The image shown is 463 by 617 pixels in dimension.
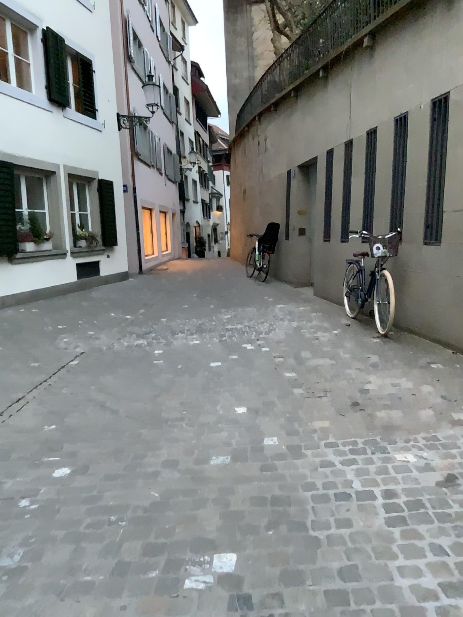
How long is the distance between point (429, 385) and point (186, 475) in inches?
77.5

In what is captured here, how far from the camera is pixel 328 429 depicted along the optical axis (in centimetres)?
308

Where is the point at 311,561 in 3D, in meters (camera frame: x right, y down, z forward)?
(0.30, 0.97, 1.91)

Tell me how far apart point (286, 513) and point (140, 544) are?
25.0 inches

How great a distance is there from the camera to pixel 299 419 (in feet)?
10.7

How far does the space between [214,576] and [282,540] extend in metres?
0.32

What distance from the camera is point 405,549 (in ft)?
6.34

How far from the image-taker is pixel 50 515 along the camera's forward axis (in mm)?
2359

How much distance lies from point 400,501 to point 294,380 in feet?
5.99

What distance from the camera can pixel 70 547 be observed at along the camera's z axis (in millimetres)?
2113

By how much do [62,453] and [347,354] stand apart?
2.64 metres

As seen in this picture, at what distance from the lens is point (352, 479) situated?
2.46 metres

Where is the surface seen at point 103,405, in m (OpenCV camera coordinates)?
(-0.94, 0.76, 3.80)

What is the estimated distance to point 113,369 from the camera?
471 centimetres

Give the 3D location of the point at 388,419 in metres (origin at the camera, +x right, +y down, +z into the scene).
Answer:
(0.97, 0.72, 3.14)

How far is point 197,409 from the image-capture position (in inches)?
141

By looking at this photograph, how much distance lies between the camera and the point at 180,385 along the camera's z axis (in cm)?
411
